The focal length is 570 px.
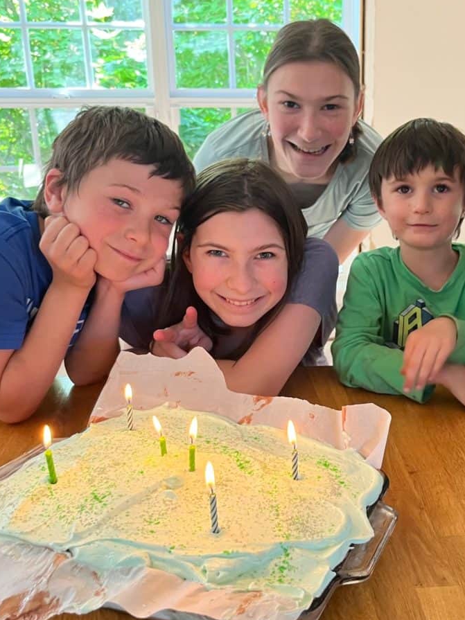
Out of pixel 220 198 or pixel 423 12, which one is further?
pixel 423 12

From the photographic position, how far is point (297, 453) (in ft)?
2.43

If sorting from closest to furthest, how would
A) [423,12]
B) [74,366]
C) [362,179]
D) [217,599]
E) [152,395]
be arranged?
[217,599], [152,395], [74,366], [362,179], [423,12]

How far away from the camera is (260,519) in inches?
24.6

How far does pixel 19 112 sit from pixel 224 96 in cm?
117

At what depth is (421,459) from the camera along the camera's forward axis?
81 centimetres

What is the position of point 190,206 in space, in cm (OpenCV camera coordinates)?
(-8, -19, 106)

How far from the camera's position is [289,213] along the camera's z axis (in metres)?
1.07

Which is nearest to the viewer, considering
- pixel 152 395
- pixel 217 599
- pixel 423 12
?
pixel 217 599

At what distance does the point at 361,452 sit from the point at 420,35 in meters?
2.93

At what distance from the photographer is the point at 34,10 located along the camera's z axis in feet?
10.1

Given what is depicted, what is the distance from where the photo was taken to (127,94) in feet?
10.5

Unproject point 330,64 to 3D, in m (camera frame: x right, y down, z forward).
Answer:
(0.23, -0.57, 1.32)

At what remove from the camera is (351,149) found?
5.00ft

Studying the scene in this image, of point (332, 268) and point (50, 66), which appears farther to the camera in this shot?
point (50, 66)

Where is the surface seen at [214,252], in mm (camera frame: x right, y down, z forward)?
(-33, -106, 1047)

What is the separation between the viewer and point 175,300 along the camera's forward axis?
1.18 meters

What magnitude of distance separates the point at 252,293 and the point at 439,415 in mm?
385

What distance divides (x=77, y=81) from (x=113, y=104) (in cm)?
28

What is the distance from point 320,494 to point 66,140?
2.52 feet

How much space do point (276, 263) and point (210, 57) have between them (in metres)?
2.58

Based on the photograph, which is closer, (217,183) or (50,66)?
(217,183)

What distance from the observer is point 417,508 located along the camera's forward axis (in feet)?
2.31
